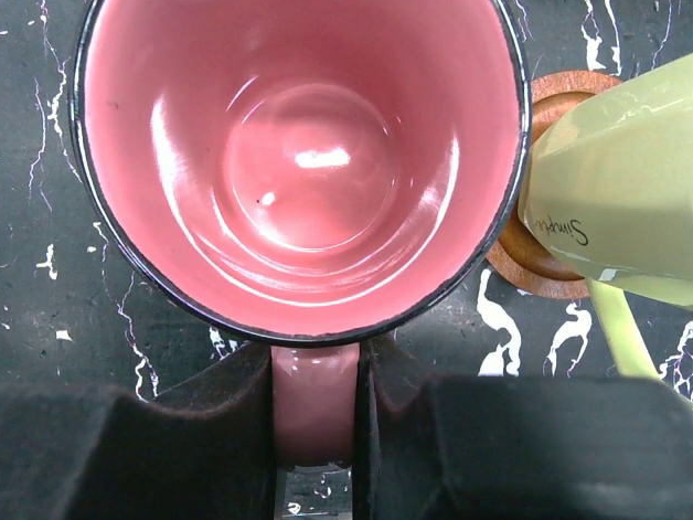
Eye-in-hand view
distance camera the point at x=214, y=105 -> 0.113 meters
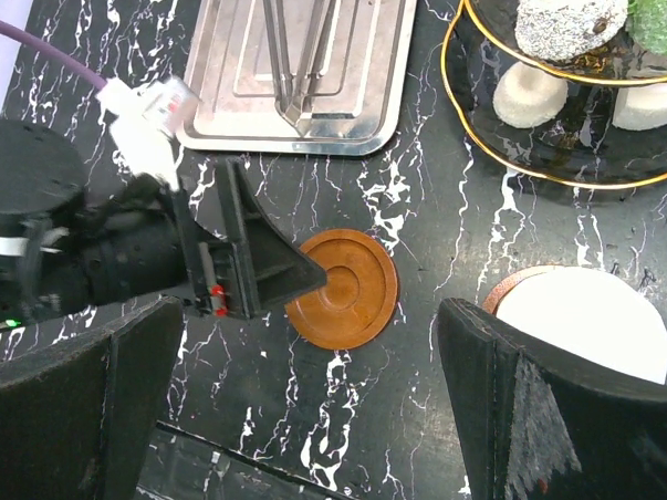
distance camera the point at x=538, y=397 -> 0.080 meters
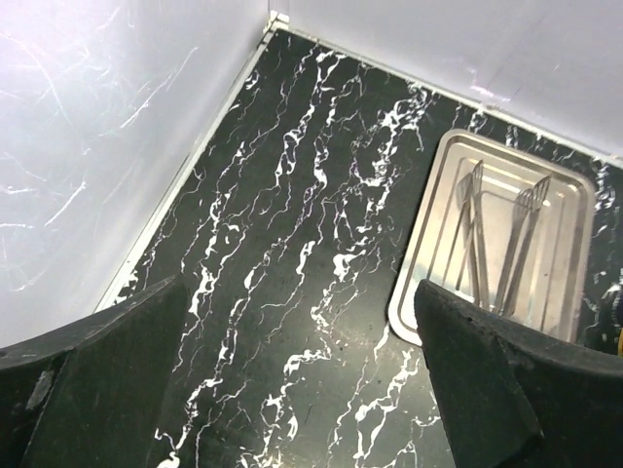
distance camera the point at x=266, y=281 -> 0.524 meters
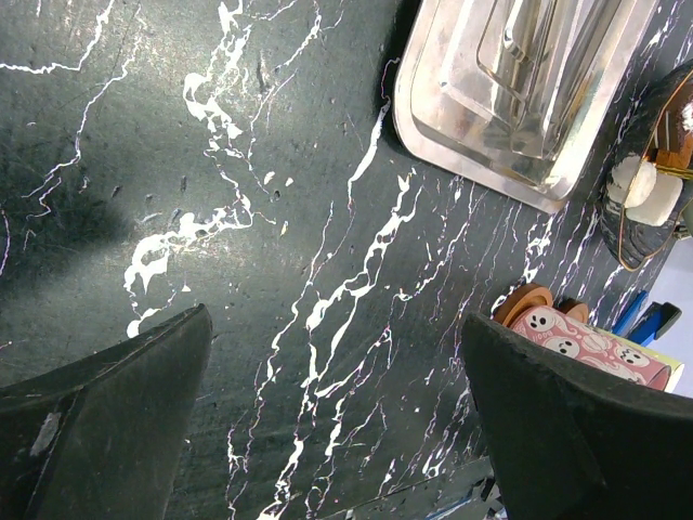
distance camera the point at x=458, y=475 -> 0.507 meters
